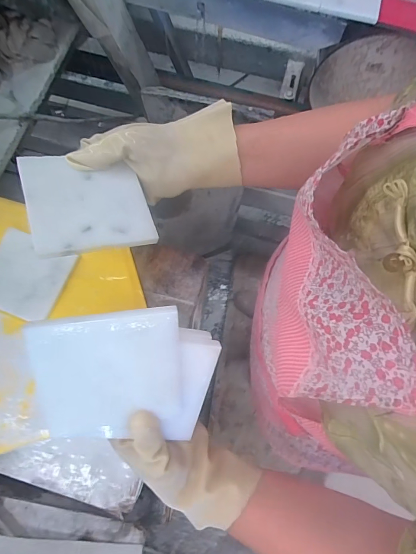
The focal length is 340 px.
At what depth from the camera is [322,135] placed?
12.31 inches

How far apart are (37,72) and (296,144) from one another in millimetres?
545

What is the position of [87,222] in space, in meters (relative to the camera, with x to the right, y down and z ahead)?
(-0.102, -0.046, 0.292)

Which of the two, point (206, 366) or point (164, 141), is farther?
point (164, 141)

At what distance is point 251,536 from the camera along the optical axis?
29.1 cm

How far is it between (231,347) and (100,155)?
920 mm

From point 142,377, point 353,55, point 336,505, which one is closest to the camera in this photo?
point 142,377

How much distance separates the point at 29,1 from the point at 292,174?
20.73 inches

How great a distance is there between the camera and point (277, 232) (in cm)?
119.5

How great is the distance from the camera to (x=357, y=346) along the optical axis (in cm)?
17.5

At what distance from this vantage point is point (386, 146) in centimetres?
18.9

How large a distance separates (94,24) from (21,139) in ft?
0.819

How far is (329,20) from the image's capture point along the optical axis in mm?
602

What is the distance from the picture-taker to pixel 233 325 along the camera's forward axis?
3.937ft

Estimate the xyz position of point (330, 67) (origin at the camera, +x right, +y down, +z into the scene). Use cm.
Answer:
(27.8, -47.6, 77.9)

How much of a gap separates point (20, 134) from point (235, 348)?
2.786 ft

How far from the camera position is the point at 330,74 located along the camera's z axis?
2.612 ft

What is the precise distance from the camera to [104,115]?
4.639 feet

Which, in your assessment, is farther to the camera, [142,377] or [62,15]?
[62,15]

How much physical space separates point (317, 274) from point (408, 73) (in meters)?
0.796

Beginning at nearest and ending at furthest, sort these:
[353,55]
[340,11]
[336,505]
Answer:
[336,505] < [340,11] < [353,55]

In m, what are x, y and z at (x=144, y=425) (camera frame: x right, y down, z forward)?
(-0.050, 0.118, 0.272)

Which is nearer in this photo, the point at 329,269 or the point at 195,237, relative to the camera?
the point at 329,269
